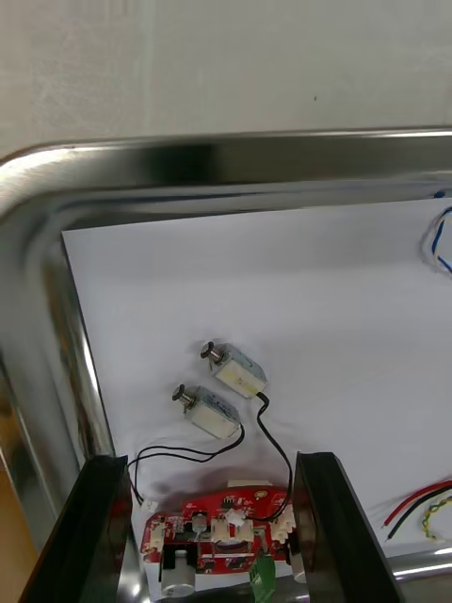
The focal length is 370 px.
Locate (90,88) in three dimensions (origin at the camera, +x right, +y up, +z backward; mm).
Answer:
(-37, 60, -107)

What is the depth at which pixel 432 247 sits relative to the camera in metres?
0.137

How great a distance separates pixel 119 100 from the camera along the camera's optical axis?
0.359ft

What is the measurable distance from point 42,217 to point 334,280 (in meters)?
0.100

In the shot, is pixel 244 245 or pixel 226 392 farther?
pixel 226 392

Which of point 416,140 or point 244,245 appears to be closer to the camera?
point 416,140

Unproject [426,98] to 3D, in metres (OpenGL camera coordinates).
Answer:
(0.067, 0.063, -0.118)

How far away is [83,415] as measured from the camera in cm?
14.2

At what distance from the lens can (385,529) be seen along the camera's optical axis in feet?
0.668

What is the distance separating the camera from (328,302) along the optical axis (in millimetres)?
141

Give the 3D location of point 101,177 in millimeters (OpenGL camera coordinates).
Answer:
(-28, 27, -88)

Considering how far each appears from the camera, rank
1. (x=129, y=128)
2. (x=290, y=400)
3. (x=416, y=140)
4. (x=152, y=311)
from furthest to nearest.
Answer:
(x=290, y=400) > (x=152, y=311) > (x=129, y=128) > (x=416, y=140)

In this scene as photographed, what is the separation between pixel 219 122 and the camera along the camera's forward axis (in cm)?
11.5

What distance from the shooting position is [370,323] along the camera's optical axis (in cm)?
14.7

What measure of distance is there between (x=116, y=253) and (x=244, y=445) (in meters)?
0.102

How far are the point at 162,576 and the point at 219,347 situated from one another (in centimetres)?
11.8

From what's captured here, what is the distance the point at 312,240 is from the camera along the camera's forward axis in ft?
0.428

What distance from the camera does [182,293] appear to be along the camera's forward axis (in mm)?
133

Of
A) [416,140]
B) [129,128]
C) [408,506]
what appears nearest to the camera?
[416,140]

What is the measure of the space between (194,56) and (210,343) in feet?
0.305

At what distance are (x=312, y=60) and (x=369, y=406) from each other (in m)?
0.138

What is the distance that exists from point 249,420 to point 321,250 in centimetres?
8.0

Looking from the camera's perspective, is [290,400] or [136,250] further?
[290,400]
